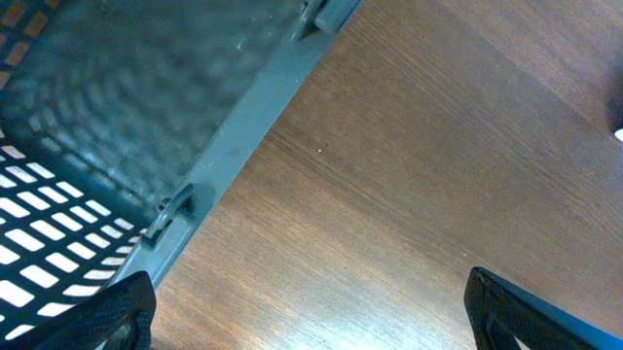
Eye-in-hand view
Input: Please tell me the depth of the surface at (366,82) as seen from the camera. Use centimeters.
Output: roughly 40.2 centimeters
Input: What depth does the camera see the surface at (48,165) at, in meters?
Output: roughly 0.347 meters
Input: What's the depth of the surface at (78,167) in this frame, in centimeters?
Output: roughly 35.9 centimeters
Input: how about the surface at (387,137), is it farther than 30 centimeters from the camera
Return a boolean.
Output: true
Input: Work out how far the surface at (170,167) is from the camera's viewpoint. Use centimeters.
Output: roughly 36.7 centimeters
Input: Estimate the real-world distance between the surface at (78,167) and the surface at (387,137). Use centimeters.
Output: roughly 37.2 centimeters
